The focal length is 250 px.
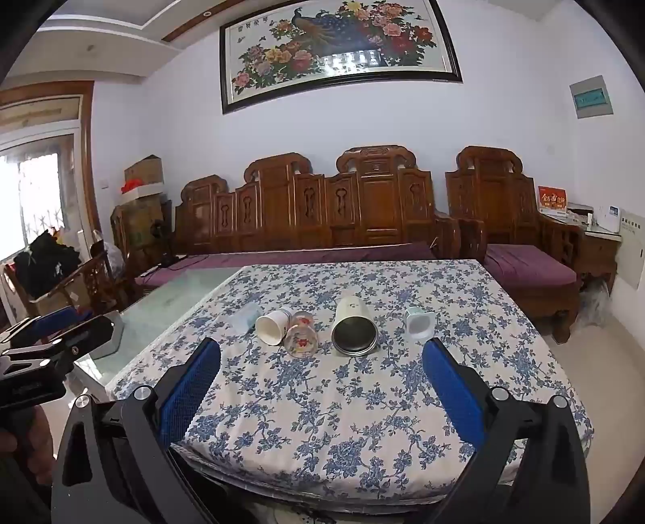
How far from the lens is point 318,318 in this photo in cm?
62.2

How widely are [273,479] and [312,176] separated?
5.372 ft

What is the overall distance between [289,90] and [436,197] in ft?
4.194

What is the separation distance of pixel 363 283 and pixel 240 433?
57.8 centimetres

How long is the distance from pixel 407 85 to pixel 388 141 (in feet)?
1.489

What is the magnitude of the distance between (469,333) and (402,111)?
1.482 meters

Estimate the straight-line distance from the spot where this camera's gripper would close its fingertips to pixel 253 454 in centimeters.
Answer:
28.6

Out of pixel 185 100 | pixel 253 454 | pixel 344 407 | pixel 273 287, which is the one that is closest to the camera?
pixel 253 454

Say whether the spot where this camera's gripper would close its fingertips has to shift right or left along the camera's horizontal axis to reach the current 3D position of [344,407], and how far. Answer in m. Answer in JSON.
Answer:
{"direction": "right", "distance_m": 0.036}

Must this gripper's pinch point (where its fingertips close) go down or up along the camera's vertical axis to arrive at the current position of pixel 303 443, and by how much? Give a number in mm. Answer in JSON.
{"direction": "down", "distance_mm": 211}

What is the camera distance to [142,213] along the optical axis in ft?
5.561

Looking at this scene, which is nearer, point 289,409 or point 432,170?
point 289,409

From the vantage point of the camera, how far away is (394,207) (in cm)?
148.8

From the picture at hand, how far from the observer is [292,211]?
1.669 m

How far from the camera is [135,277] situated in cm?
155.3

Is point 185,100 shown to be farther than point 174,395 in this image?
Yes

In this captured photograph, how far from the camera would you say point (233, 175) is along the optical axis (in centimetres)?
177.5

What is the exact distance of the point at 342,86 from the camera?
4.435 feet

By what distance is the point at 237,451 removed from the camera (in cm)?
27.8

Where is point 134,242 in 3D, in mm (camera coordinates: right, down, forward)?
(-1579, -250, 1652)

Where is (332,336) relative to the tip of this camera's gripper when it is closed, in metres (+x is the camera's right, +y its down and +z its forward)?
(0.021, 0.085, 0.329)

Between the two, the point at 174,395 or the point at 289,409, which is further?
the point at 289,409

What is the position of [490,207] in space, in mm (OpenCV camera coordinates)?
(1098, -417, 1301)

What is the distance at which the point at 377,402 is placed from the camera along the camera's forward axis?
354mm

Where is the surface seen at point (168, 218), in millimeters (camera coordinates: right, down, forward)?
(-1449, -507, 1998)

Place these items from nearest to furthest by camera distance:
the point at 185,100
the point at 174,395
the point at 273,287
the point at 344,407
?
the point at 174,395 < the point at 344,407 < the point at 273,287 < the point at 185,100

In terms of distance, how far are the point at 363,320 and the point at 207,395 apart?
34.2cm
